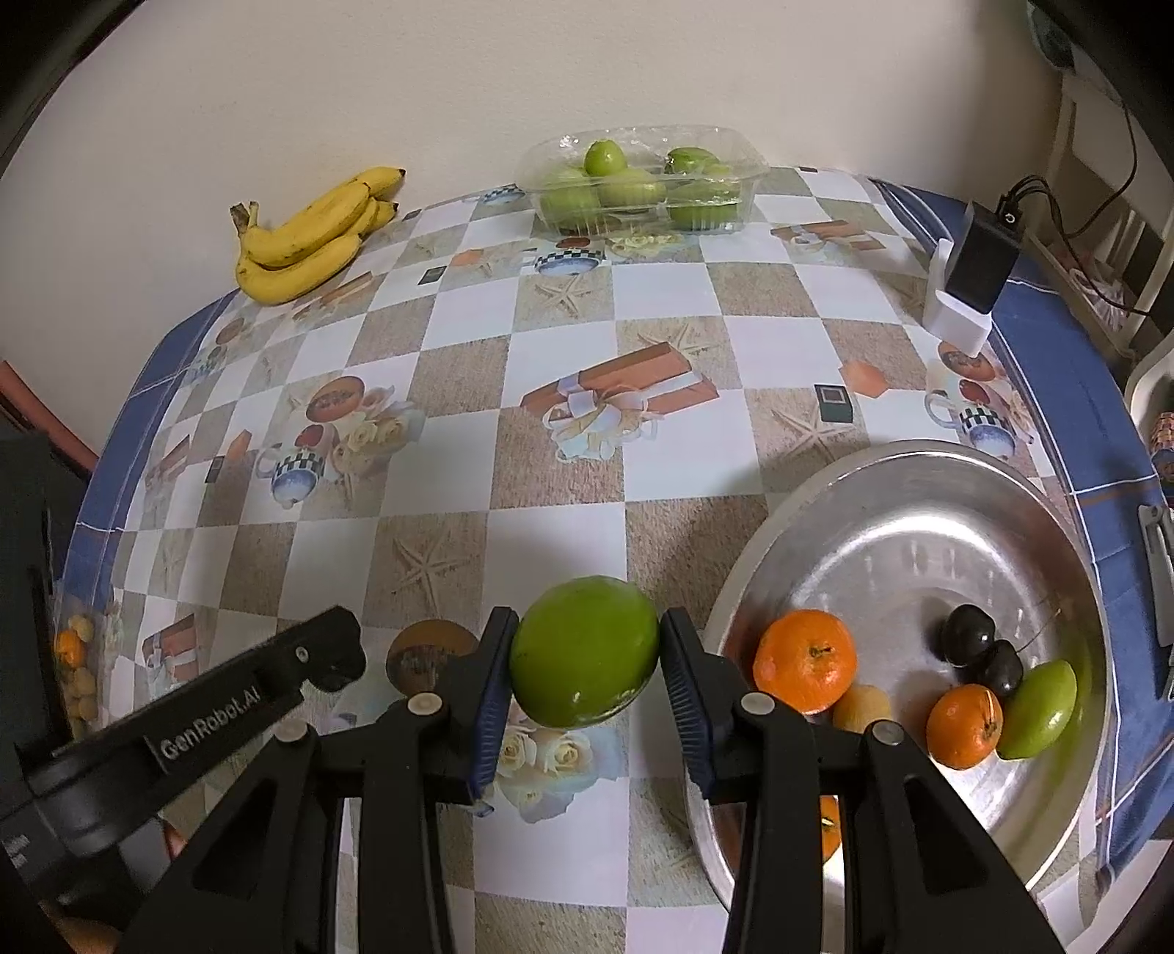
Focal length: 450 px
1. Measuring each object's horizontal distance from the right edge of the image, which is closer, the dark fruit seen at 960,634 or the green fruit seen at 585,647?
the dark fruit
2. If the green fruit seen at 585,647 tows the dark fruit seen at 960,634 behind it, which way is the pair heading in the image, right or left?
left
